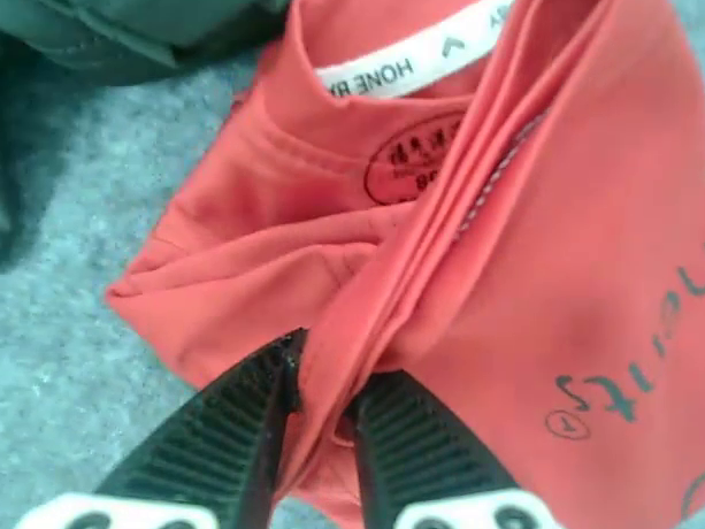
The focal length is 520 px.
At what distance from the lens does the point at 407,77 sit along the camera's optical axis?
10.8 centimetres

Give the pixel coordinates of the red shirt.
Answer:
(534, 273)

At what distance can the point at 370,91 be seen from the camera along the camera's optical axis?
11.0 centimetres

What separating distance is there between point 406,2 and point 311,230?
53mm

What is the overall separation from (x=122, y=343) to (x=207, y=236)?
5.0 cm

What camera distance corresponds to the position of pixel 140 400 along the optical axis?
161 millimetres

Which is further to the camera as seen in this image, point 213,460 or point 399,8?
point 399,8

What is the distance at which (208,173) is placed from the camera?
124mm

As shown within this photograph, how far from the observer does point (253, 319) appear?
13.2cm

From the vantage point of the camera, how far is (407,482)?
85 mm

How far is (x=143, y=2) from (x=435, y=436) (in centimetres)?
9.7

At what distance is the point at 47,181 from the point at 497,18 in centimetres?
12.3

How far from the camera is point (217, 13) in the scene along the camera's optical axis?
0.10 meters

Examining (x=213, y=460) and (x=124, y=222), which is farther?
(x=124, y=222)

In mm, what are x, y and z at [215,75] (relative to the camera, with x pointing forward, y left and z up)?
(138, 36, 50)

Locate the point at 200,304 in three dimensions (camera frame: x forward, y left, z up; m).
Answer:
(0.130, 0.038, -0.010)

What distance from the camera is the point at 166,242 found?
13.4cm

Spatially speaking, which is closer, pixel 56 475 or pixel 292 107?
pixel 292 107
